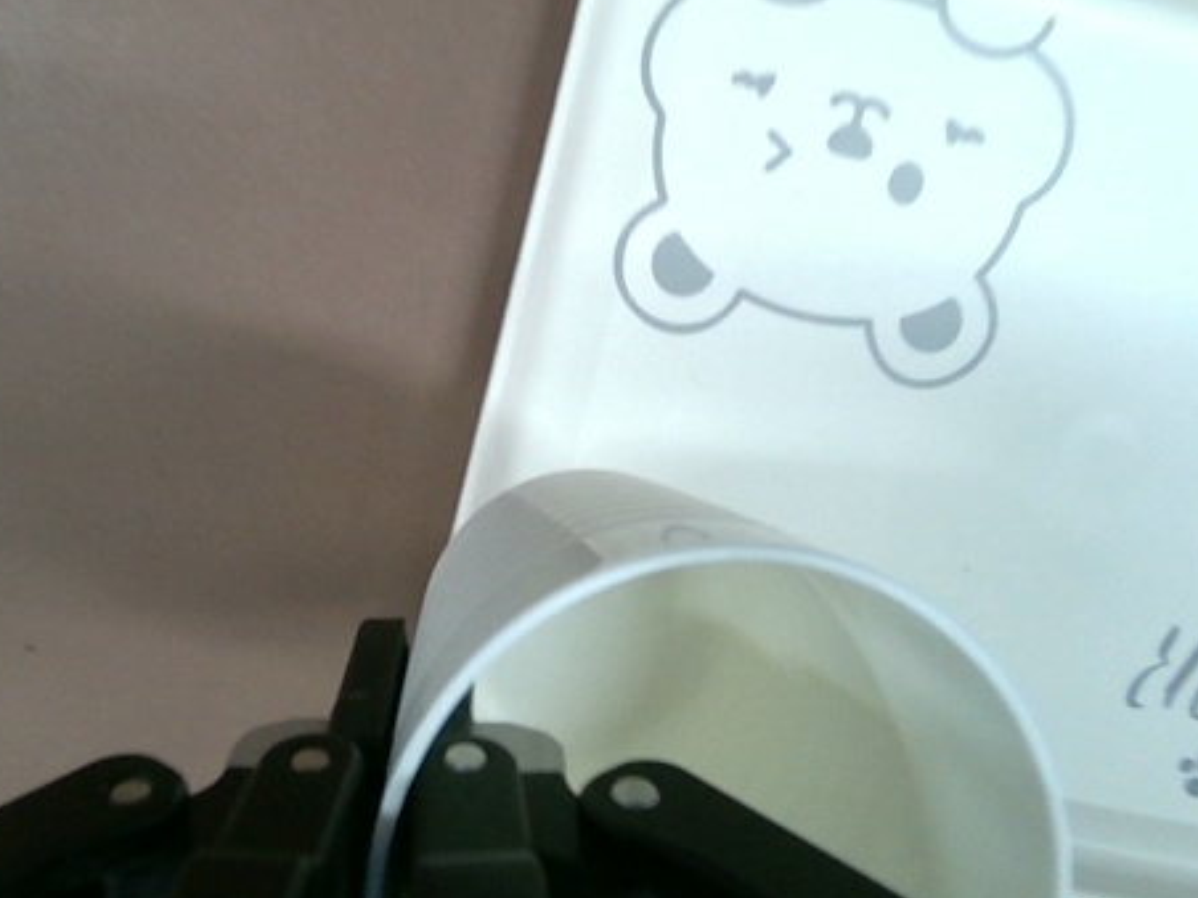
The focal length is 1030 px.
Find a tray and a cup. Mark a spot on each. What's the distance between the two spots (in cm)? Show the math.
Tray: pixel (921, 263), depth ≈ 24.1 cm
Cup: pixel (618, 615), depth ≈ 19.3 cm
Offset across the image ≈ 10.4 cm
Depth offset = 24.1 − 19.3 = 4.8 cm
Distance = √(offset across the image² + depth offset²) = √(10.4² + 4.8²) = 11.5 cm
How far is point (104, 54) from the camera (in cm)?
22.9
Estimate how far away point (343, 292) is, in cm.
23.9
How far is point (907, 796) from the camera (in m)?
0.15
